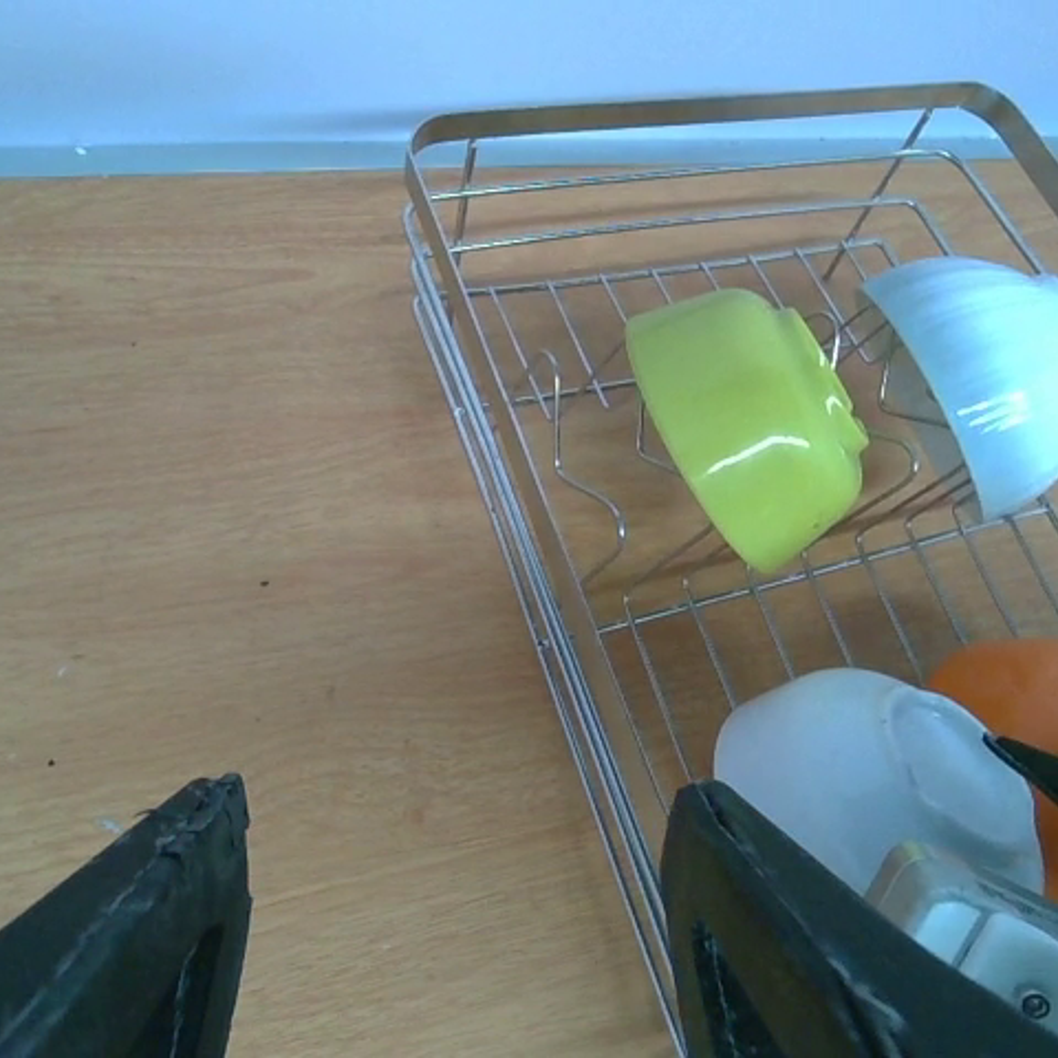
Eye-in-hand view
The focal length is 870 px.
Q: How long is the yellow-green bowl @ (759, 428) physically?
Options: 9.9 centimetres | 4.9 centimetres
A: 9.9 centimetres
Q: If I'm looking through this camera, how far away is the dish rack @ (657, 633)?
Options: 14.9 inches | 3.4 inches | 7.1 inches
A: 14.9 inches
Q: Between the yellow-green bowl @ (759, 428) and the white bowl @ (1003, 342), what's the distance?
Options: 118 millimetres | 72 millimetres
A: 118 millimetres
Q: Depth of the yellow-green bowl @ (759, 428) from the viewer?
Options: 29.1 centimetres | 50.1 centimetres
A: 29.1 centimetres
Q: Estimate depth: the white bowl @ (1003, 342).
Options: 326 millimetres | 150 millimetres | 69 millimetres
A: 326 millimetres
